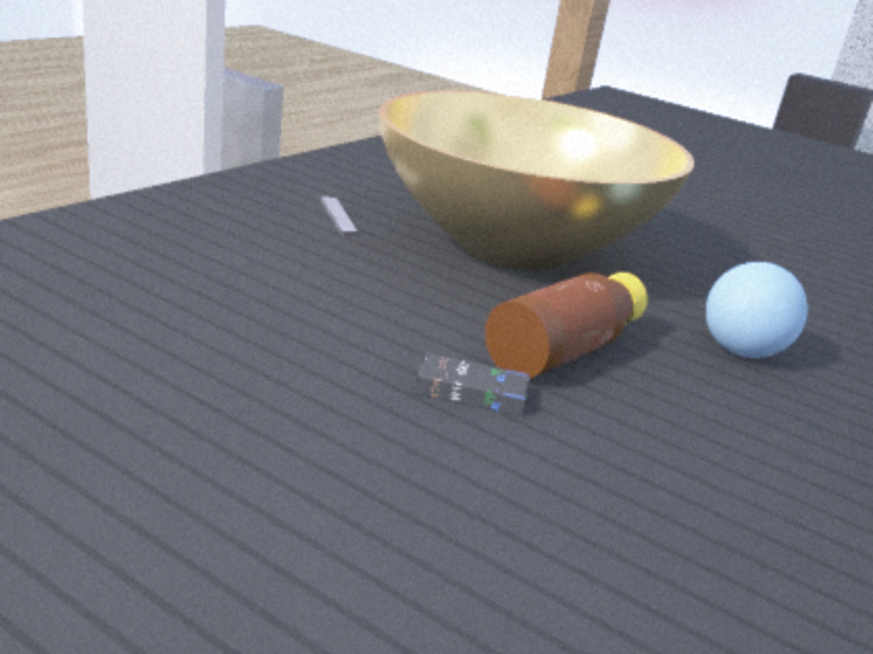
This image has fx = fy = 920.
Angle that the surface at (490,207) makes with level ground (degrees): 59
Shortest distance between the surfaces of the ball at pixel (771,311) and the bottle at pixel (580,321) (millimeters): 37
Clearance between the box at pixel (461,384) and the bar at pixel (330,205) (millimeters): 190
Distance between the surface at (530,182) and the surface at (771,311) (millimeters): 156
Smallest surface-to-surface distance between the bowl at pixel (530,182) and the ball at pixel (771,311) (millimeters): 61
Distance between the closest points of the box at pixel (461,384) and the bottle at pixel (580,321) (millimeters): 7
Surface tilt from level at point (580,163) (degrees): 54
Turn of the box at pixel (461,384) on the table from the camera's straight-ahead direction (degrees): 85
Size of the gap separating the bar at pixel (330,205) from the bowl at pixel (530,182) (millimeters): 46
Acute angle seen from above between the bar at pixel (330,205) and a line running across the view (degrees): 72
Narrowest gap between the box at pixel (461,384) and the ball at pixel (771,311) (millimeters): 137
